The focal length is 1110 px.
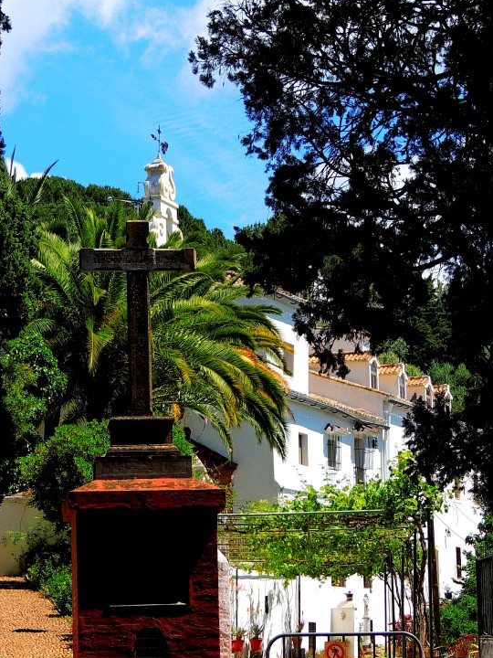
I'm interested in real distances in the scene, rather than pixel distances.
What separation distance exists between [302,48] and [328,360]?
335 centimetres

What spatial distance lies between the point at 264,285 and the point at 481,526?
25384mm

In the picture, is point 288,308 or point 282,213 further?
point 288,308

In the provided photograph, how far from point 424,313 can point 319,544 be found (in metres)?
9.05

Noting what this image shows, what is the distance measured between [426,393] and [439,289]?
39.1 m

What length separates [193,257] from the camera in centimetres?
993

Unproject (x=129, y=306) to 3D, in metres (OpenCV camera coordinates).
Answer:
(-1.03, -0.20, 9.72)

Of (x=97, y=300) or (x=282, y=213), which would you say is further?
(x=97, y=300)

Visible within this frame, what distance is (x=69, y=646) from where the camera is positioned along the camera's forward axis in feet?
48.7

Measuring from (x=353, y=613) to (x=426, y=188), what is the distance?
19178mm

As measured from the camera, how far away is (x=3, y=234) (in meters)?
15.8

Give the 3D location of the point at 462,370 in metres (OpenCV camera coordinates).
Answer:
(9.89, 1.90, 50.79)

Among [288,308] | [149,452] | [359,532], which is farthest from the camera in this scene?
[288,308]

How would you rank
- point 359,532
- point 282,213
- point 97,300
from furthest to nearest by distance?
point 97,300, point 359,532, point 282,213

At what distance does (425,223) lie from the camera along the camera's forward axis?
1016 centimetres

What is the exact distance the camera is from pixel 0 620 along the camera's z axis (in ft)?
53.1

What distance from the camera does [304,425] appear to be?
120 feet

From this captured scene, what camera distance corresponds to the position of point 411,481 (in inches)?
617

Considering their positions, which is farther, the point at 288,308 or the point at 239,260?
the point at 288,308

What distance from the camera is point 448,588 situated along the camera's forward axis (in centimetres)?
4224

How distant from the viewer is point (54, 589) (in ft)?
61.2

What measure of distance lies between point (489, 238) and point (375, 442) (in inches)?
1308

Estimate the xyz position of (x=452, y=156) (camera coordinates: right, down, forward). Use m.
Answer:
(1.90, -1.59, 10.16)
